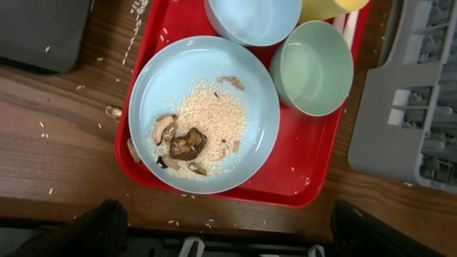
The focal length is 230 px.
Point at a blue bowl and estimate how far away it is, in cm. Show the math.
Pixel: (203, 57)
Edge pixels: (203, 36), (203, 193)
Size in pixels = 193 - 36 = 157 px
Actual size: about 18.3 cm
Distance from the camera = focal length * actual size / size in pixels = 230 * 18.3 / 157 = 26.8 cm
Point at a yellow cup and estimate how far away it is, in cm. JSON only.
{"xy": [321, 10], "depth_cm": 27.2}
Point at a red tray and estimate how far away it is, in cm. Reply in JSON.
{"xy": [283, 186], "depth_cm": 34.5}
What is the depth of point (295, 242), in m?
0.366
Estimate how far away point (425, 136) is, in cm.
31.2
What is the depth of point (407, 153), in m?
0.318
